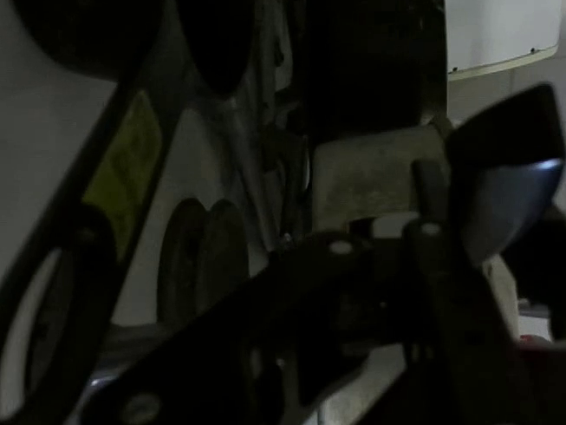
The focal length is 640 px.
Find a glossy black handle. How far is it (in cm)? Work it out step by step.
Position in the image: (503, 201)
Edges: (480, 113), (535, 222)
Size in pixels = √((535 − 480)² + (222 − 113)²) = 122 px
True size ≈ 2.2 cm
Distance from the camera = focal length × true size / size in pixels = 640 × 2.2 / 122 = 11.5 cm
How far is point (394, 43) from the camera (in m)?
0.382
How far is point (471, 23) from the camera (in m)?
0.636
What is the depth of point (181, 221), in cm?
24.1
